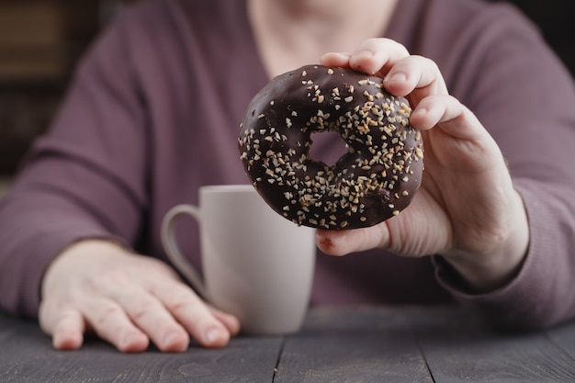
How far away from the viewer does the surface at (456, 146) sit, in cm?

58.4 cm

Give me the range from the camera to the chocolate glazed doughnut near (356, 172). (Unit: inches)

22.3 in

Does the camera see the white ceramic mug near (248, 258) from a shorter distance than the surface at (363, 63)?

No

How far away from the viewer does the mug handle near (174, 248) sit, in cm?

72.7 cm

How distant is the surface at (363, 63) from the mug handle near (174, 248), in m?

0.227 m

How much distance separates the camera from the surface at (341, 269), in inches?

33.3 in

